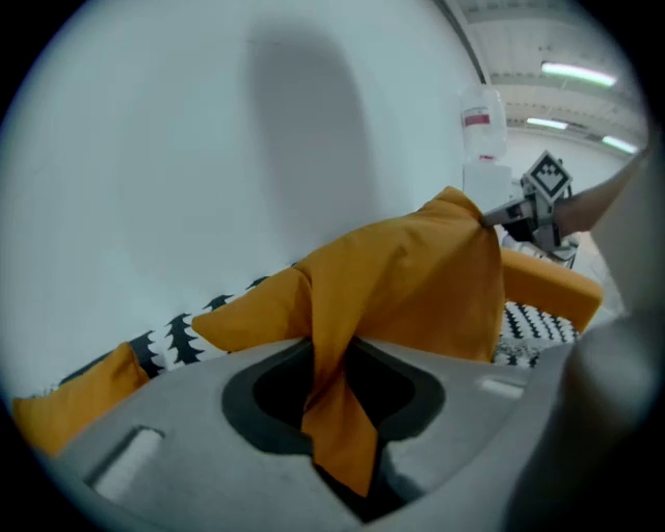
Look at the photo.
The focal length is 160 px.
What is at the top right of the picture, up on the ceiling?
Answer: There are bright strip lights on the ceiling.
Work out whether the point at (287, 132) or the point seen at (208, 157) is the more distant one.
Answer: point at (287, 132)
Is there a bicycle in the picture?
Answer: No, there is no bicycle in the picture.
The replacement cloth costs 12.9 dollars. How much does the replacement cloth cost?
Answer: The replacement cloth costs 12.9 dollars.
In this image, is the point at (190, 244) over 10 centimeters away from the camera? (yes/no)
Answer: Yes.
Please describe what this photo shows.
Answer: A gripper at the bottom of the view holds part of an orange cloth, while another gripper on the right with a black-and-white square marker holds the cloth too, in front of a pale wall and a black-and-white patterned fabric.
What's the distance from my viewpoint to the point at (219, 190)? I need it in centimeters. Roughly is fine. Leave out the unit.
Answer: 16
